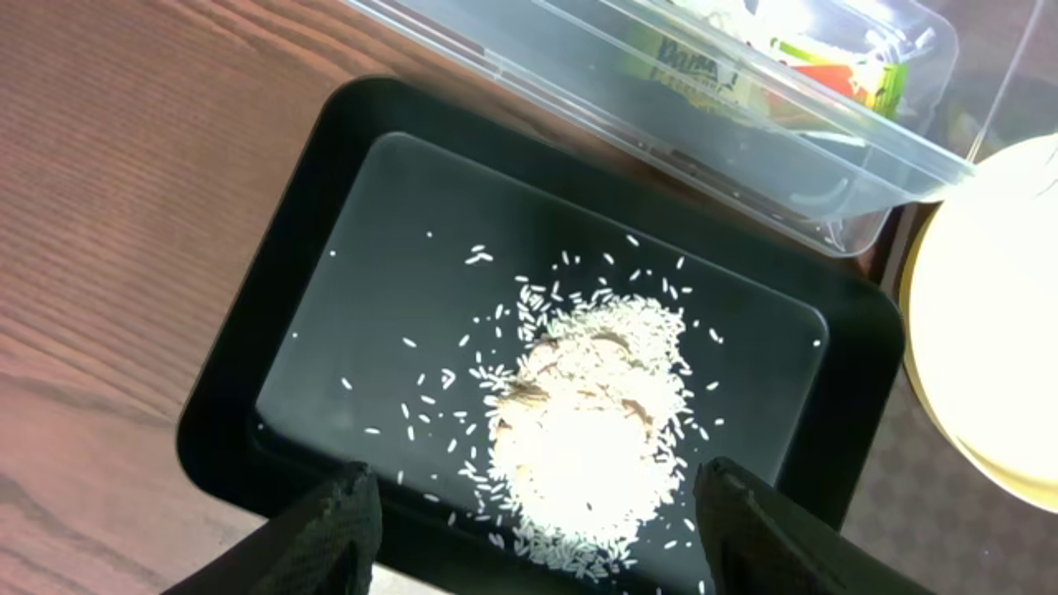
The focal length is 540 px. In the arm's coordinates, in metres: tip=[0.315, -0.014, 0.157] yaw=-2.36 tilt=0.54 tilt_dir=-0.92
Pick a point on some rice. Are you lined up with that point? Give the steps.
Rice: at (579, 432)
Where the gripper would land: (502, 397)
Offset right in the image ≈ 0.037 m
Offset up in the image ≈ -0.017 m
Image right, in the arm's axes = (cos(yaw), sin(yaw)) = (cos(-2.36), sin(-2.36)) = (-0.710, -0.704)
Image up, in the arm's axes = (-sin(yaw), cos(yaw)) = (0.704, -0.710)
Move = offset right · image right + offset up · image up = 0.037 · (-0.710, -0.704) + (-0.017) · (0.704, -0.710) = (-0.038, -0.014) m
Target = tip + move = (0.315, -0.014) + (-0.038, -0.014) = (0.277, -0.028) m
Distance to move = √((-0.038)² + (-0.014)²) = 0.040 m
Lined up (within 0.02 m)? 0.040 ≥ 0.02, so no
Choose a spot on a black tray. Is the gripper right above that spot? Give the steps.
Black tray: at (382, 248)
Where the gripper would land: (502, 397)
Offset right in the image ≈ -0.058 m
Offset up in the image ≈ 0.070 m
Image right, in the arm's axes = (cos(yaw), sin(yaw)) = (cos(-2.36), sin(-2.36)) = (-0.710, -0.704)
Image up, in the arm's axes = (-sin(yaw), cos(yaw)) = (0.704, -0.710)
Move = offset right · image right + offset up · image up = -0.058 · (-0.710, -0.704) + 0.070 · (0.704, -0.710) = (0.090, -0.009) m
Target = tip + move = (0.315, -0.014) + (0.090, -0.009) = (0.405, -0.023) m
Distance to move = √(0.090² + (-0.009)²) = 0.090 m
Lined up (within 0.02 m)? 0.090 ≥ 0.02, so no
